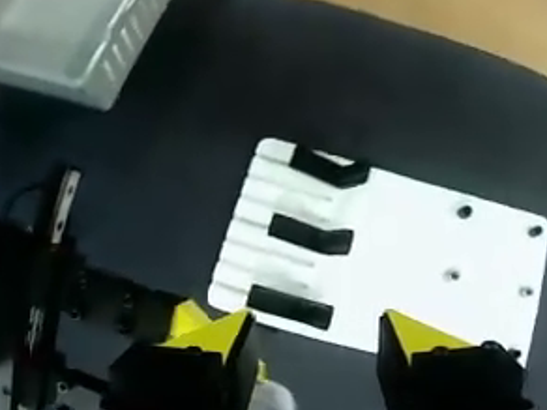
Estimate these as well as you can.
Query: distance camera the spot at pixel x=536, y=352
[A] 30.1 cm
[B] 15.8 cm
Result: A
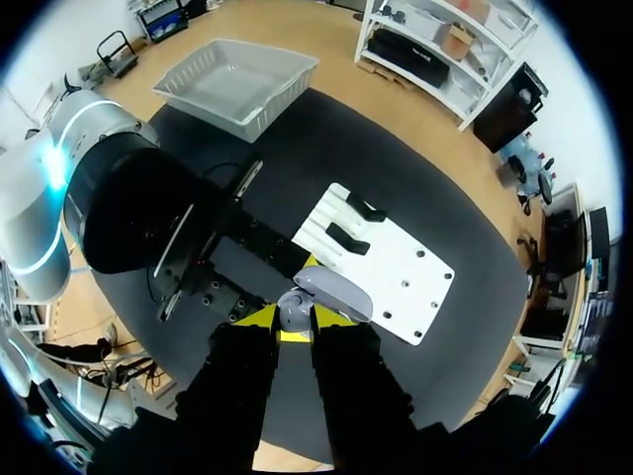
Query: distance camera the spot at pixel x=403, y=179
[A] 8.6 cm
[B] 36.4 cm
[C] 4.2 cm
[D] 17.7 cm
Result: B
